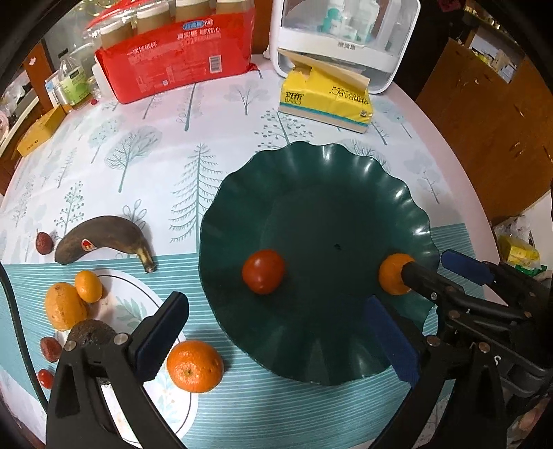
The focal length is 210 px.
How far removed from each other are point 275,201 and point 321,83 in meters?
0.188

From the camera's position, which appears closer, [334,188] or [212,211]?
[212,211]

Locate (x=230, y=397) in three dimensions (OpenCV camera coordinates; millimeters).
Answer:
(-38, 141, 141)

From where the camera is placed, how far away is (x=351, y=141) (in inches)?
10.60

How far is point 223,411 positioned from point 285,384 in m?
0.062

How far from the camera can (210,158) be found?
0.236 meters

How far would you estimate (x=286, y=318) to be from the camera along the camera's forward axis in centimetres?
16.9

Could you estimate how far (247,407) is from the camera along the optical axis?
13.9 centimetres

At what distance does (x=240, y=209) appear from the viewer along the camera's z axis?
19.4 centimetres

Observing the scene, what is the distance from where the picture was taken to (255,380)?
0.492 ft

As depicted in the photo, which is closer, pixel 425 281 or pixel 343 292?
pixel 425 281

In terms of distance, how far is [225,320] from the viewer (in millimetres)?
146

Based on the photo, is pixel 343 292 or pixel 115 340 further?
pixel 343 292

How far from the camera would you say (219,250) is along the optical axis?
17.3 centimetres

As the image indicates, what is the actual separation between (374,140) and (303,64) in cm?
15.9

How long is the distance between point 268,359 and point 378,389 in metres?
0.123

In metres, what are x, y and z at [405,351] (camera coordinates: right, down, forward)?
(0.053, 0.048, 0.064)
